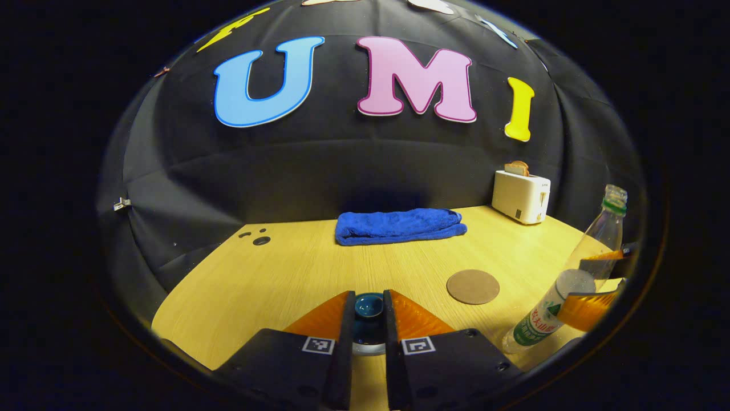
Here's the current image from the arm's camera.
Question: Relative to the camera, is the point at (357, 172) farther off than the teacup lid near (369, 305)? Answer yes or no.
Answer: Yes.

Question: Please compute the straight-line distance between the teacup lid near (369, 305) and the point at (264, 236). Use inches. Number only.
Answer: 19.5

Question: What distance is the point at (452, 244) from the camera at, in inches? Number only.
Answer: 15.9

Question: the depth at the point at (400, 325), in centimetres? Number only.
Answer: 8.6

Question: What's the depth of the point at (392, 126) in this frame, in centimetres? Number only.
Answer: 43.6

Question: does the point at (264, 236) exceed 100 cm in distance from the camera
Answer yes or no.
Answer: No.

